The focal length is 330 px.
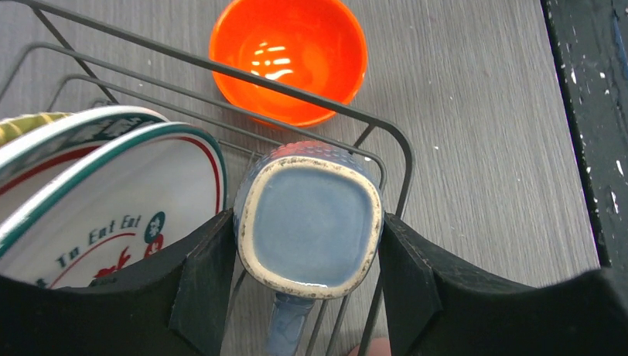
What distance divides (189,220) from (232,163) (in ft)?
0.265

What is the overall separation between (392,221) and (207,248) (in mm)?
68

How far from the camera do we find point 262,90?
25.4 cm

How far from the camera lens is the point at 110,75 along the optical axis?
0.928 ft

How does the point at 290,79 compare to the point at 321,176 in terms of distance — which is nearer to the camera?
the point at 321,176

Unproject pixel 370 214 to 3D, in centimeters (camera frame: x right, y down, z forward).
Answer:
(1.8, 1.1, 10.4)

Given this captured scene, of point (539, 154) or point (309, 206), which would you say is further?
point (539, 154)

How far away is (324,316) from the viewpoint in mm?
261

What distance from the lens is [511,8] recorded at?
323 mm

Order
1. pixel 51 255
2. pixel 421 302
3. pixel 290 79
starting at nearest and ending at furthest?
pixel 421 302
pixel 51 255
pixel 290 79

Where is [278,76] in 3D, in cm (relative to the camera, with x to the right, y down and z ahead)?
(-2.8, -8.0, 26.2)

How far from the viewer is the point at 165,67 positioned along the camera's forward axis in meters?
0.287

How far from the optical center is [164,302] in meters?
0.075

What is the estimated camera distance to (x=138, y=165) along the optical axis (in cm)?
13.2

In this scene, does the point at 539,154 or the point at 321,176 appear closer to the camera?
the point at 321,176

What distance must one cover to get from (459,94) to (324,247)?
0.257 metres

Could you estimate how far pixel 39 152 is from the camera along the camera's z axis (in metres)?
0.100

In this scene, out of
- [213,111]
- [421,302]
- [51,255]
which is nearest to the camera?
[421,302]

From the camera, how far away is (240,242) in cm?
10.4

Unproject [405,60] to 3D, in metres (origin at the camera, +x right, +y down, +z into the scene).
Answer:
(0.084, -0.107, 0.305)

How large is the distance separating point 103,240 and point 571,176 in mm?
356

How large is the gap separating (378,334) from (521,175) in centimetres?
18.5

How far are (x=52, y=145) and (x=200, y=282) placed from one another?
0.064 meters
